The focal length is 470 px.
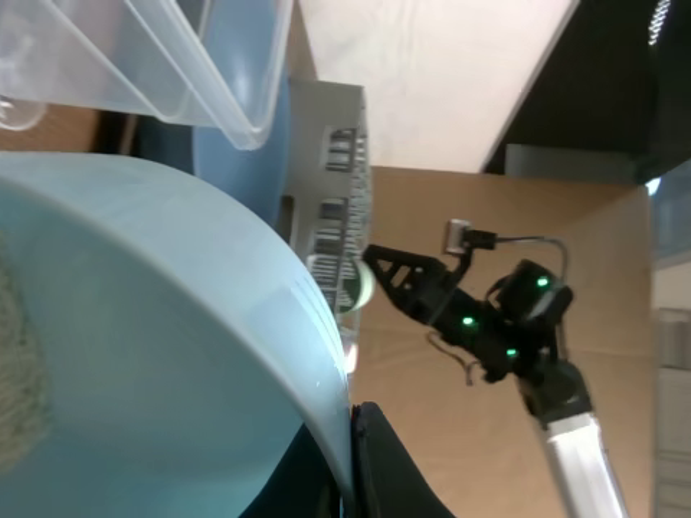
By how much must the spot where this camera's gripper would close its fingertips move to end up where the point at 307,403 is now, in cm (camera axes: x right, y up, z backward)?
(-0.3, 1.4, 3.2)

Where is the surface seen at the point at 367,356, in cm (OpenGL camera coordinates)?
(5.3, -23.2, -111.6)

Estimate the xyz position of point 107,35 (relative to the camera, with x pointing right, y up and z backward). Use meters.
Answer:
(-0.064, 0.060, -0.123)

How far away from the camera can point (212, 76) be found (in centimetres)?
12.9

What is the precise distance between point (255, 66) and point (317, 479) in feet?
0.534

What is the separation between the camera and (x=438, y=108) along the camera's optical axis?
92.0 centimetres

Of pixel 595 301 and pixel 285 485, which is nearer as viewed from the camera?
pixel 285 485

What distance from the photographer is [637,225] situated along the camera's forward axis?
3.708 feet

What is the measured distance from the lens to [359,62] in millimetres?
794

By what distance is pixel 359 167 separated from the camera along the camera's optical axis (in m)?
0.635

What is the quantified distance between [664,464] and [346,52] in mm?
2229

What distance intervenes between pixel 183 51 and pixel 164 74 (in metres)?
0.016

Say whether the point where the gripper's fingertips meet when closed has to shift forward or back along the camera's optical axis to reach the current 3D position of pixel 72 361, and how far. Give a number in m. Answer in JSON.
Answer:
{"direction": "forward", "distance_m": 0.030}

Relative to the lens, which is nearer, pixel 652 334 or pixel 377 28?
pixel 377 28

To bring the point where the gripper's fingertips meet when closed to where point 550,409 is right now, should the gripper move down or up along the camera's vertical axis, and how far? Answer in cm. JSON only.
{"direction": "down", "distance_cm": 12.5}

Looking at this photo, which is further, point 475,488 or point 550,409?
point 475,488

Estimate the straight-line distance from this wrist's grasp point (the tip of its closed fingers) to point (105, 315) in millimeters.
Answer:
70

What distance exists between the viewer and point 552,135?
45.29 inches

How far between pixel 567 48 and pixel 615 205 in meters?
0.452

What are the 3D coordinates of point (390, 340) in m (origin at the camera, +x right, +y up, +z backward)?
(0.108, -0.194, -1.118)

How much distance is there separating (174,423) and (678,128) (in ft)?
5.340

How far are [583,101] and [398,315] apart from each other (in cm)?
63.9

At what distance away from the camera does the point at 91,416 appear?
128mm

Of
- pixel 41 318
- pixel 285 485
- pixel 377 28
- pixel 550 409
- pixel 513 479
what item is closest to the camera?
pixel 285 485

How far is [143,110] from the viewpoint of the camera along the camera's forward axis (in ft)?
0.524

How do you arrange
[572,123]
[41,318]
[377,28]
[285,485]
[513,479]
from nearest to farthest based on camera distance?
1. [285,485]
2. [41,318]
3. [377,28]
4. [513,479]
5. [572,123]

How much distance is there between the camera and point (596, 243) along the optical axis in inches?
44.40
